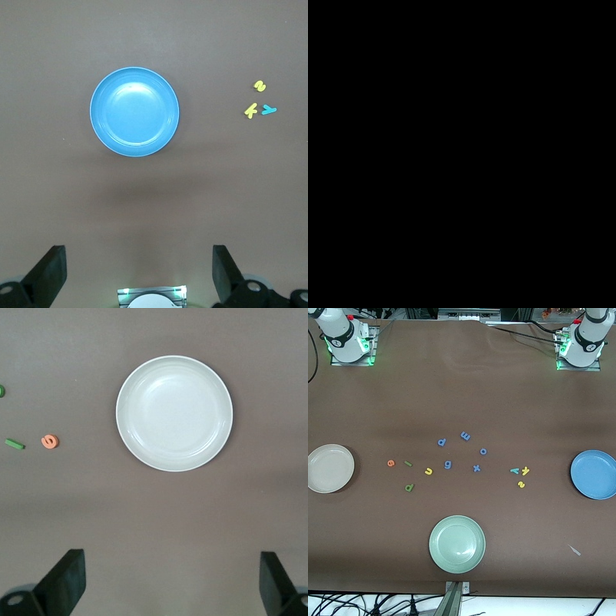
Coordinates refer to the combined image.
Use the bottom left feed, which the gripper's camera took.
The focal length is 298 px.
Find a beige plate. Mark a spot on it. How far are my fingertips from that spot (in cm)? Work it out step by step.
Where the fingertips would meet: at (175, 558), depth ≈ 16.4 cm
Beige plate: at (175, 413), depth ≈ 52.0 cm
Forward = object depth − fingertip depth = 52.0 − 16.4 = 35.6 cm
Right of the fingertips ≈ -2.4 cm
Down from the fingertips ≈ -12.3 cm
Straight-line distance = √(forward² + right² + down²) = √(35.6² + (-2.4)² + (-12.3)²) = 37.7 cm
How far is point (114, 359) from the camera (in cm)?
50.4
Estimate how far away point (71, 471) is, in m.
0.556
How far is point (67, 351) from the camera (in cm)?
50.3
